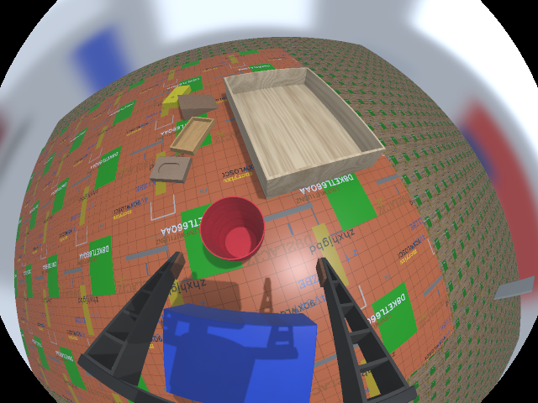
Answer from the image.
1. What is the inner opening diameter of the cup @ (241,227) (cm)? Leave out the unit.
5.8
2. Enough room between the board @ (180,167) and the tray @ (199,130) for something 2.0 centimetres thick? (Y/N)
N
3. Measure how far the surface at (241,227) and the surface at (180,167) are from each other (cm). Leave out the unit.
14.0
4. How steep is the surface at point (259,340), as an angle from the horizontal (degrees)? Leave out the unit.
0
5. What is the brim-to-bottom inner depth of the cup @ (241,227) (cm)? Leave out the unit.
6.8
